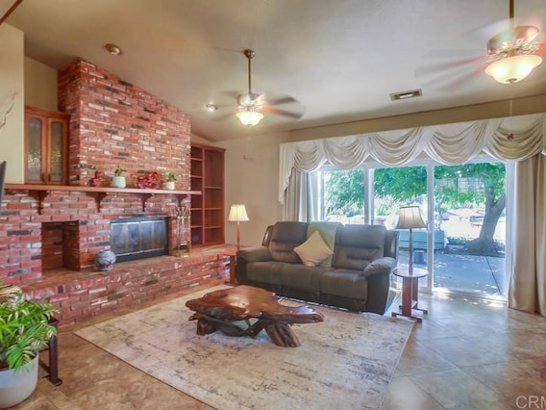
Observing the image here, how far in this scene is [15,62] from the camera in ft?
10.7

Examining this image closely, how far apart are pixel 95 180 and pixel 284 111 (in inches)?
112

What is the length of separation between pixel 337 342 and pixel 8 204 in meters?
3.80

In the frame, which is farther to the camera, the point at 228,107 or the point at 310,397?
the point at 228,107

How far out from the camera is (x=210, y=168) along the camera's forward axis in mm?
6436

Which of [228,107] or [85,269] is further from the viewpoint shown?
[228,107]

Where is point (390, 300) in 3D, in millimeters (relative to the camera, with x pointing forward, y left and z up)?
(4069, -1569, -1277)

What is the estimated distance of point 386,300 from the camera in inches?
140

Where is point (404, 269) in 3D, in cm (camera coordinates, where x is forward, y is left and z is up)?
(370, -159, -79)

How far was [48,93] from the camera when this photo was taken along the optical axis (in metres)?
4.11

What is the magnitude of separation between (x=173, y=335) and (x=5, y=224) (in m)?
2.25

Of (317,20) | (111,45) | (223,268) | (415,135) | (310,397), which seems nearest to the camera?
(310,397)

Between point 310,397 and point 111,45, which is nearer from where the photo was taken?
point 310,397

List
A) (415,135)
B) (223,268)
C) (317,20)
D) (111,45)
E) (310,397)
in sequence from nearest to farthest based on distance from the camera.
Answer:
1. (310,397)
2. (317,20)
3. (111,45)
4. (415,135)
5. (223,268)

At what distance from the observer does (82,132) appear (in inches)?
152

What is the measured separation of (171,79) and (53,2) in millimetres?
1477

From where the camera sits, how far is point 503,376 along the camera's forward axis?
233cm

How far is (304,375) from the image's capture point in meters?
2.32

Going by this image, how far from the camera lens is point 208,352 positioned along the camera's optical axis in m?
2.68

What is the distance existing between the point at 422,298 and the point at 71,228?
4.83 metres

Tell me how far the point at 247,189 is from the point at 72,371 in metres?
4.12

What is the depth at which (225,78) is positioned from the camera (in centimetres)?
393

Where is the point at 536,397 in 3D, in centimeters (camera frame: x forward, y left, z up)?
(209, -179, -131)
